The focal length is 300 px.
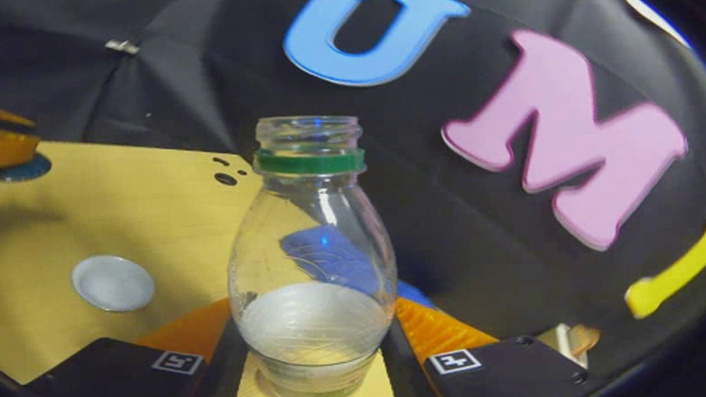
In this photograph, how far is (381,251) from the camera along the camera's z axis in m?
0.10

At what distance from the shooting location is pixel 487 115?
0.38 m

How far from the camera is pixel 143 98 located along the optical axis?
526 mm

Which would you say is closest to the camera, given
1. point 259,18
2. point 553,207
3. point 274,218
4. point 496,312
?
point 274,218

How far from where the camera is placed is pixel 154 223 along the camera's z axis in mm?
332

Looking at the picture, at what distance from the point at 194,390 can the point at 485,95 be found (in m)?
0.47

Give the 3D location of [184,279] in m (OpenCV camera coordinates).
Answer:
(-0.198, 0.113, 0.288)

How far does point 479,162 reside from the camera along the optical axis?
402 mm

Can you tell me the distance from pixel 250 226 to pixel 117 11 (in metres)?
0.75

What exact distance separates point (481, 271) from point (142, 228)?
0.52 m

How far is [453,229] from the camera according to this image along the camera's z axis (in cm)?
44.2

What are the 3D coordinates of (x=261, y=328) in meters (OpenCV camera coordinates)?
(-0.032, 0.055, 0.091)

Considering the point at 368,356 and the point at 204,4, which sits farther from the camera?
the point at 204,4

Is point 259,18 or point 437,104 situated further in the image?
point 259,18

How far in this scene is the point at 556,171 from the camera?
0.35 meters

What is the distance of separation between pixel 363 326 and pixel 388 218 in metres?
0.41

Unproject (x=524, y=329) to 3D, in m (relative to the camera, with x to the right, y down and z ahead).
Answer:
(0.319, 0.265, 0.401)

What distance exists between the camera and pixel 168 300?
246mm

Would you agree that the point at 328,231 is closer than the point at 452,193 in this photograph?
Yes

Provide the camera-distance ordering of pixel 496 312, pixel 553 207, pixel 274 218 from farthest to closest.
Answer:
1. pixel 496 312
2. pixel 553 207
3. pixel 274 218

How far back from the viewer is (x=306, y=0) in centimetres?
45.3

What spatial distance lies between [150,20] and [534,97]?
0.76 m

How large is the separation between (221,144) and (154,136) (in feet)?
0.65
